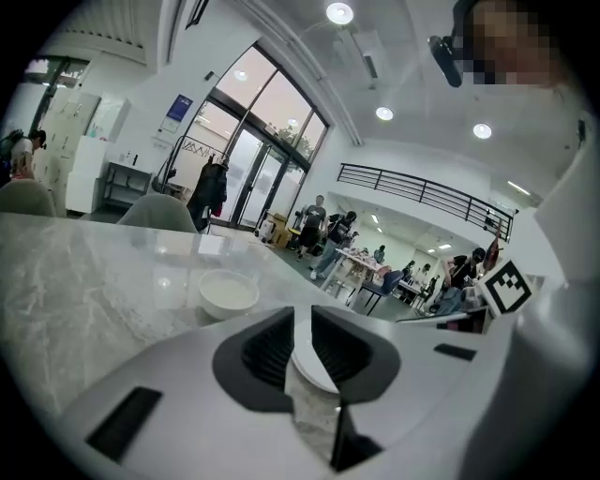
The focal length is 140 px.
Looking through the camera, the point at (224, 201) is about 8.0 ft away.
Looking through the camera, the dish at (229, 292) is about 0.7 ft away.
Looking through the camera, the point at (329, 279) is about 6.0 ft away.
